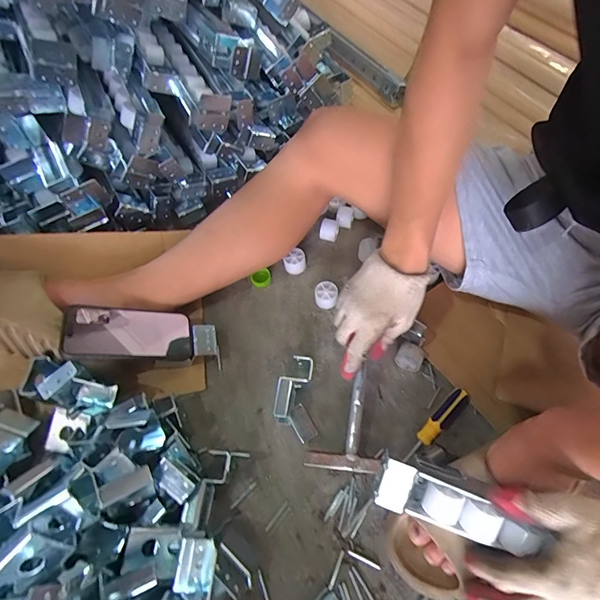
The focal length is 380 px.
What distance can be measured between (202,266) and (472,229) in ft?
1.18

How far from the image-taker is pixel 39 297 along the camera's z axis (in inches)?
19.44

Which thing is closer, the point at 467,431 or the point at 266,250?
the point at 467,431

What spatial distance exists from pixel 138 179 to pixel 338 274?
0.34 meters

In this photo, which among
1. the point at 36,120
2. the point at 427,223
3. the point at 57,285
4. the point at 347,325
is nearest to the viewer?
the point at 427,223

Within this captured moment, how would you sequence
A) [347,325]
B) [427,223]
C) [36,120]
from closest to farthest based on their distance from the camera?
[427,223] → [347,325] → [36,120]

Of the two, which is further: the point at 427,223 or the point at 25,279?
the point at 25,279

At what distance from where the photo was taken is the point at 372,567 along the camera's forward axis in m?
0.42

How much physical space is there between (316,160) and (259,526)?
0.46 m

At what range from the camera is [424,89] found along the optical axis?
1.203 ft

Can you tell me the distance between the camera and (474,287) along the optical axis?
1.594ft

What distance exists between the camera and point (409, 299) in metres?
0.44

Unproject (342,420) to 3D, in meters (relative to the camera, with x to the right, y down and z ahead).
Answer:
(0.056, 0.158, 0.503)

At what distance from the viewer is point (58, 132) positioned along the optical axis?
1.925 feet

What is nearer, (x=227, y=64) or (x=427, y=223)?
(x=427, y=223)

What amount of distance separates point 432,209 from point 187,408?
398mm

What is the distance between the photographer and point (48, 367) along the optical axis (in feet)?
1.63

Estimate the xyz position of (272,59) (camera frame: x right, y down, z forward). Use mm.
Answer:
(-42, -381, 605)

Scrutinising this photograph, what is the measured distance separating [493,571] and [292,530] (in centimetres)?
21.6

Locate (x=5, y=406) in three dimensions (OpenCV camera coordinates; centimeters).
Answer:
(-36.0, 13.1, 50.1)

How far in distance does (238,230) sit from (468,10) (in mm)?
347

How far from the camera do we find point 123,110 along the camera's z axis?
54.9 centimetres

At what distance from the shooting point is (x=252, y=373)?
54.1cm
